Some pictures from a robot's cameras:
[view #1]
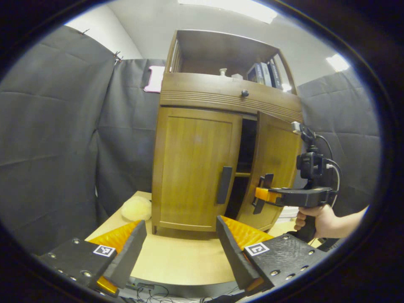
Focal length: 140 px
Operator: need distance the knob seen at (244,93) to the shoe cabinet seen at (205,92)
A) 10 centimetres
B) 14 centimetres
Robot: B)
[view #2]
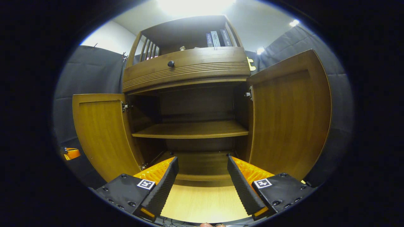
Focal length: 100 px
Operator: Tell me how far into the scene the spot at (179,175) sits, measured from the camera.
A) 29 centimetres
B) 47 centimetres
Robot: B)
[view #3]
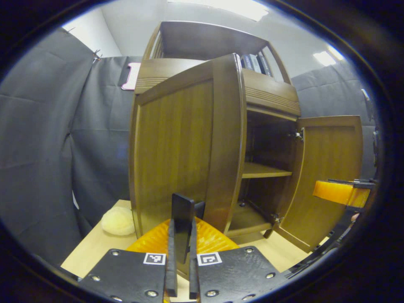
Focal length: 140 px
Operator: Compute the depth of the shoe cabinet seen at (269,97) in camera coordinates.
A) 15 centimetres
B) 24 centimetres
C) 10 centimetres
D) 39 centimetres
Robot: D)
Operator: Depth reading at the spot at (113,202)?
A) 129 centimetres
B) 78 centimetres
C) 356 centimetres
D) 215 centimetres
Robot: B)
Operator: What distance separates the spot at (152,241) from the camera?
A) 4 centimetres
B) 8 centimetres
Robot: B)
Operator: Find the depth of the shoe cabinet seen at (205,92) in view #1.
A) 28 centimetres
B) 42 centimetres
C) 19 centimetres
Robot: B)
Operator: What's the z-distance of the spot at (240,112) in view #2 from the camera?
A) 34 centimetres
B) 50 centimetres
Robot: B)
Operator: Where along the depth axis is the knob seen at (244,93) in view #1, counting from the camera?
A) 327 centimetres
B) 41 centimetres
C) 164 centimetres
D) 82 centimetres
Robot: B)
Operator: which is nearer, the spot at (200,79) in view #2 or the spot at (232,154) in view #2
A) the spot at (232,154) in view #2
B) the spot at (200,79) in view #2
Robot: B)
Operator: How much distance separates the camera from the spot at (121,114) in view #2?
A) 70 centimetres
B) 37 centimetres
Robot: B)
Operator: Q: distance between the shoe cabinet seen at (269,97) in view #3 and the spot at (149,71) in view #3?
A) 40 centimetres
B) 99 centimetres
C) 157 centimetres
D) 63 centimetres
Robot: A)
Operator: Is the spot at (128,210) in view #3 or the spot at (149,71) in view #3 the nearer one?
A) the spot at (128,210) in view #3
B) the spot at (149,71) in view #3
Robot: B)
